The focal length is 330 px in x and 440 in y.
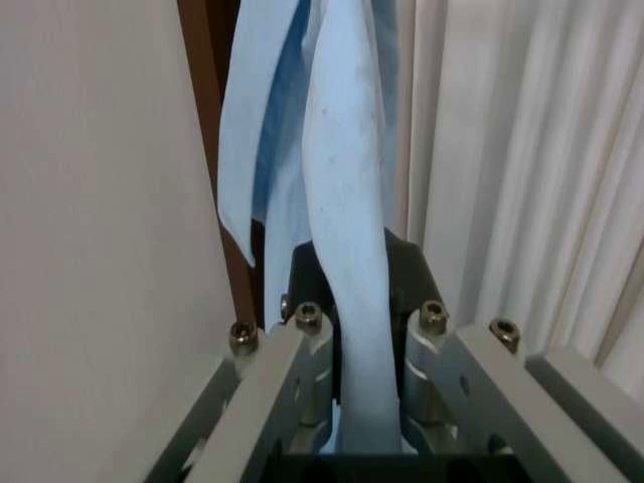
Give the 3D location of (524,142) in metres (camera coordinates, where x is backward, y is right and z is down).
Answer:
(-0.455, 0.290, -0.107)

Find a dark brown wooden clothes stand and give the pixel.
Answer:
(206,120)

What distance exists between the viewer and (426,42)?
20.77 inches

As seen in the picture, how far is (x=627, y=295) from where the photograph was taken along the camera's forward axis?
42.9 cm

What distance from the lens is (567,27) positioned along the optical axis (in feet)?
1.267

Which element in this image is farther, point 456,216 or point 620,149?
point 456,216

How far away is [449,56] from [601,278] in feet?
1.043

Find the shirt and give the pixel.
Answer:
(347, 230)

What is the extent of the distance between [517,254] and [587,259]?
8.5 cm

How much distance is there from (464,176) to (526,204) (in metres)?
0.099

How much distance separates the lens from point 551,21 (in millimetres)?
395

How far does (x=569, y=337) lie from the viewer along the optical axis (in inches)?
18.90

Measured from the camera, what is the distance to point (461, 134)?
52.3 cm

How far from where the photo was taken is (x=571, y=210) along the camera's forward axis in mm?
439

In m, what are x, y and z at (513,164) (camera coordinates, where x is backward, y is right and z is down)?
(-0.475, 0.286, -0.087)

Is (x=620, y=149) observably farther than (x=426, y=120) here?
No

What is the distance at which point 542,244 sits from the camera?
474 mm

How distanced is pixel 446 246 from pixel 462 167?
0.110 meters

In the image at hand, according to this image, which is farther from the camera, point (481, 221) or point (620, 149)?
point (481, 221)

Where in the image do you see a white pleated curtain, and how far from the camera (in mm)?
(522, 151), 461 mm
